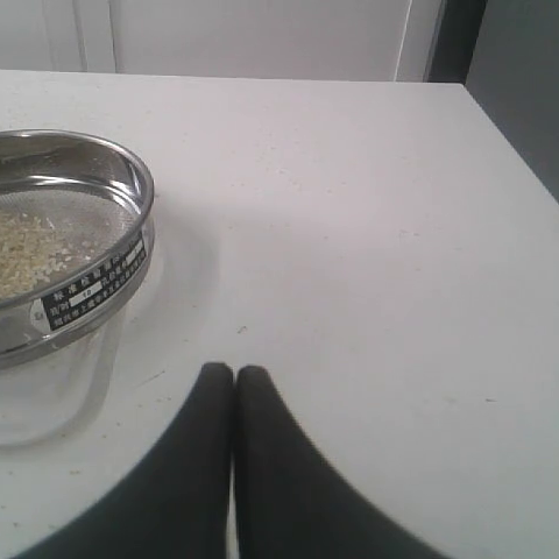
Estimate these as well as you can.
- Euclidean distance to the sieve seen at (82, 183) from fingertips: 0.360 m
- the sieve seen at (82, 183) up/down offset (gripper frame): 0.033 m down
